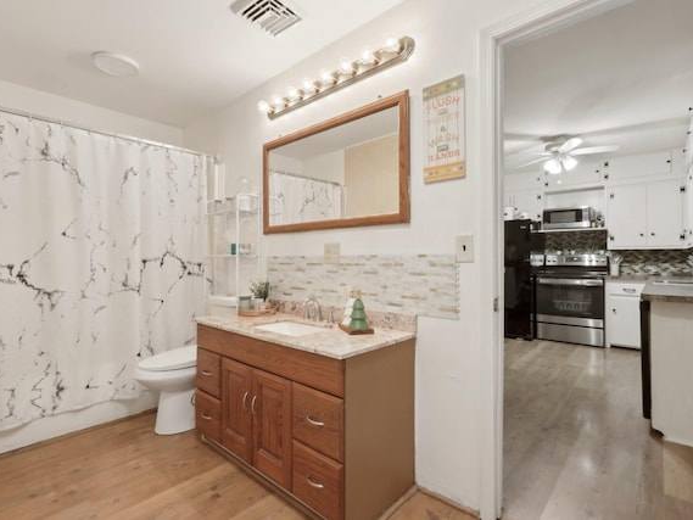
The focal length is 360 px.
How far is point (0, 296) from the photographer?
2.07m

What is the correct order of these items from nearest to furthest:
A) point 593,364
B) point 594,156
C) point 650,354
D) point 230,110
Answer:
point 650,354 < point 230,110 < point 593,364 < point 594,156

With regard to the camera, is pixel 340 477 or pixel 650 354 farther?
pixel 650 354

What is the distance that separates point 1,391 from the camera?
6.78ft

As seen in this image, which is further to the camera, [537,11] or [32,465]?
[32,465]

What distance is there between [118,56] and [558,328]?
5.31 meters

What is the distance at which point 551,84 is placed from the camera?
2667mm

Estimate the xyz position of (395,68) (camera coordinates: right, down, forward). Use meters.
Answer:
(0.25, -0.99, 1.85)

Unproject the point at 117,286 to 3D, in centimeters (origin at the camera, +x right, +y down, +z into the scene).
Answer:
(-163, 19, 252)

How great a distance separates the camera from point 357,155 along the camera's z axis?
2040 millimetres

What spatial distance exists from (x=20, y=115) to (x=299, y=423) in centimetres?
245

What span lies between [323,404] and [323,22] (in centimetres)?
196

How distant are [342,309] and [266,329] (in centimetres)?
45

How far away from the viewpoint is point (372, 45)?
1.94 metres

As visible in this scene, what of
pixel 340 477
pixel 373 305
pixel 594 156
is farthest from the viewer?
pixel 594 156

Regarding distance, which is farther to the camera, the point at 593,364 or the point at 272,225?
the point at 593,364

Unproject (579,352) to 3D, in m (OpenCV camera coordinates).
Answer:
(2.73, 1.09, 4.22)

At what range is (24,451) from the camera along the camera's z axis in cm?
213

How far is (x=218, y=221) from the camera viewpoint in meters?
2.99

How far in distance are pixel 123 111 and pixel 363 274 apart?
8.80 ft

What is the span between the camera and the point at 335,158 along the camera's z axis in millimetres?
2162

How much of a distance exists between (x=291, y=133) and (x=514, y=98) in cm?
183

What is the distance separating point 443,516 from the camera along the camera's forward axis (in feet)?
5.15
